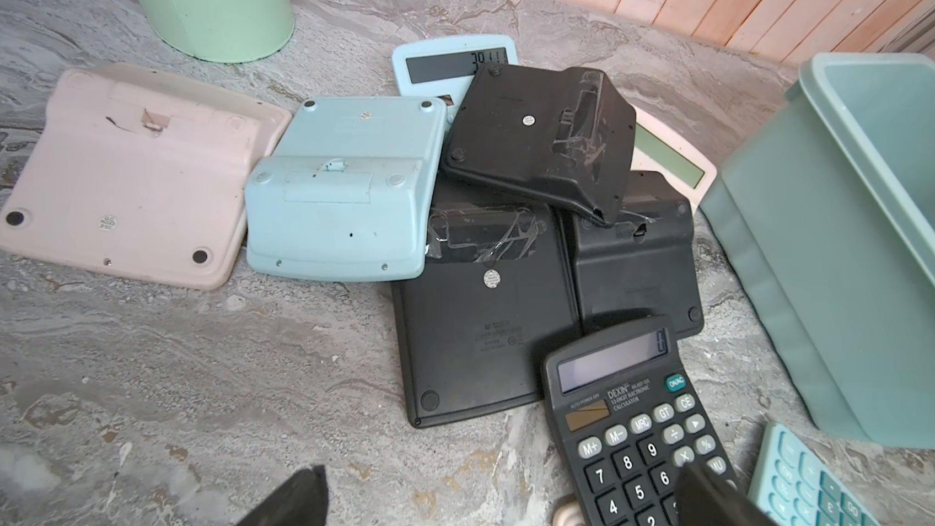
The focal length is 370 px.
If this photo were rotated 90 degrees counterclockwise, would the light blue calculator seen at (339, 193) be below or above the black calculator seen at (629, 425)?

Below

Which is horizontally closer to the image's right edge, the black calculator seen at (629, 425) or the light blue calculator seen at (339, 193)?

The black calculator

